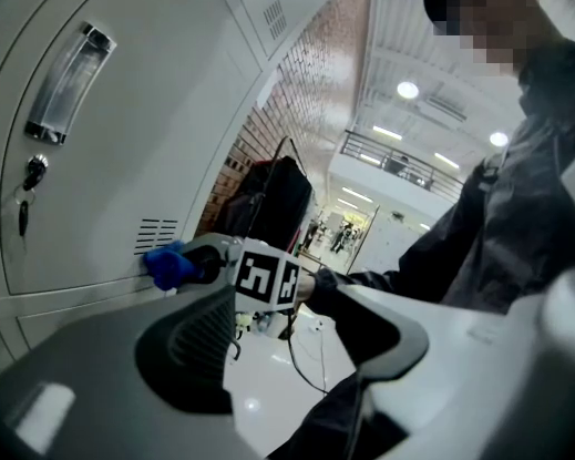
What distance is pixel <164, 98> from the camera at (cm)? 13.0 cm
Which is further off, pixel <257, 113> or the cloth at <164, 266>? pixel <257, 113>
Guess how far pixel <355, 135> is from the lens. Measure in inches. 184.7 in
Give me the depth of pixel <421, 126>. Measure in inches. 141.0 in
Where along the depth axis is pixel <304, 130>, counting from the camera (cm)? 171.2 cm
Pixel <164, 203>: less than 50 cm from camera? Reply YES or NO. YES
